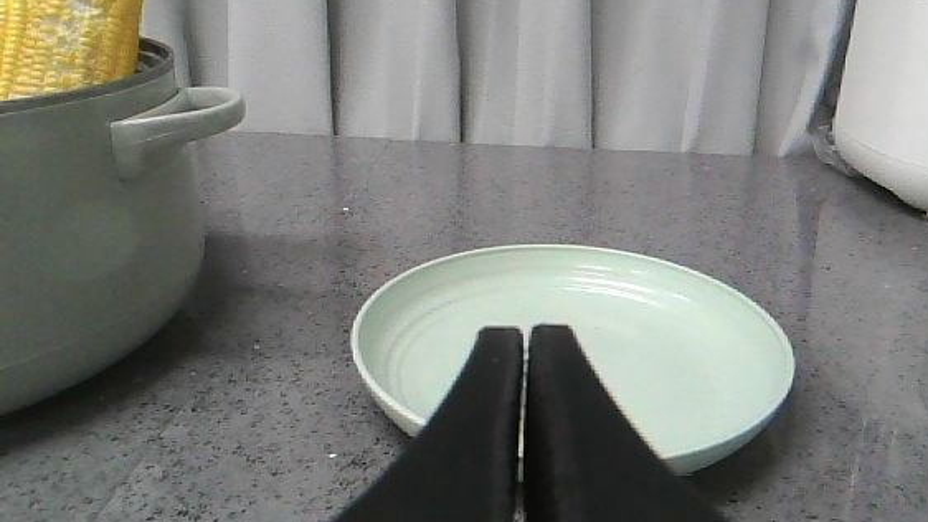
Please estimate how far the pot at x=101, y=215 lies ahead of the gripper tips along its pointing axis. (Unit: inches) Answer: 8.0 in.
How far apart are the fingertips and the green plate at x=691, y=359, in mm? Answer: 282 mm.
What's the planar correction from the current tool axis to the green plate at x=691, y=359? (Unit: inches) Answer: 3.1 in to the right, 5.7 in down.
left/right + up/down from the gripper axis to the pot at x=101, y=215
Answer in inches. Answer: 6.7 in to the left, 2.3 in down.
